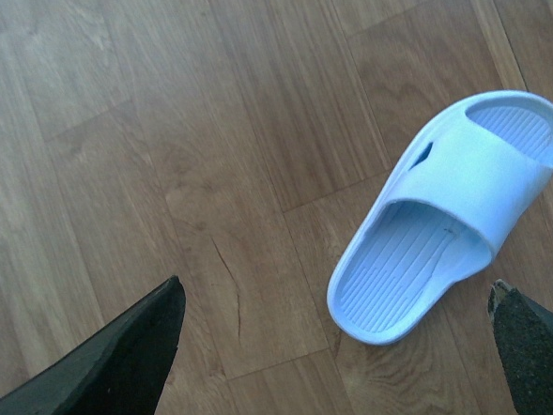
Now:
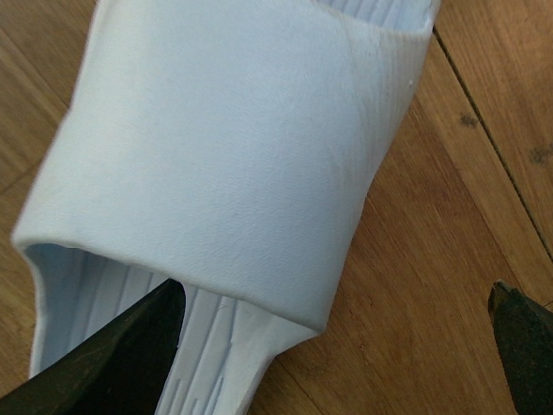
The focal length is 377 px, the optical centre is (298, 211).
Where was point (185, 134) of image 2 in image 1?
[468, 179]
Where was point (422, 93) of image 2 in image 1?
[545, 191]
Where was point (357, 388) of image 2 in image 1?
[478, 330]
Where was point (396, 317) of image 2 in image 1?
hidden
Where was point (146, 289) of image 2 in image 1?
[400, 241]
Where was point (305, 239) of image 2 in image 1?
[499, 221]
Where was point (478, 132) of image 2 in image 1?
out of view
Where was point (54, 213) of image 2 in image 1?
[420, 191]
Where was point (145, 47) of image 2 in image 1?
[456, 150]
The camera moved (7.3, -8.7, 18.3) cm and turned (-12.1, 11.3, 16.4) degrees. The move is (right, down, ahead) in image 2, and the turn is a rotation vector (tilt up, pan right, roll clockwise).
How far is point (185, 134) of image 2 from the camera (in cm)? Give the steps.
In image 1: (468, 179)
Lens distortion: small
Without the rotation = (468, 179) rotated by (12.1, -11.3, -16.4) degrees = (365, 65)
Shift in x = 365 - 185 = 180 px
Pixels from centre = 365 - 298 = 67 px
Depth = (focal length * move right - pixels from centre * move ahead) / shift = (377 * 7.3 - 67 * 18.3) / 180 = (2752.1 - 1226.1) / 180 = 1526 / 180 = 8.5 cm
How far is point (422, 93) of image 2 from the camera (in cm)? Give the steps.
In image 1: (545, 191)
Lens distortion: small
Without the rotation = (545, 191) rotated by (12.1, -11.3, -16.4) degrees = (434, 59)
Shift in y = 59 - 93 = -34 px
Pixels from centre = 59 - 211 = -152 px
Depth = (focal length * move down - pixels from centre * move ahead) / shift = (377 * (-8.7) - (-152) * 18.3) / (-34) = (-3279.9 - (-2781.6)) / (-34) = -498.3 / (-34) = 14.7 cm
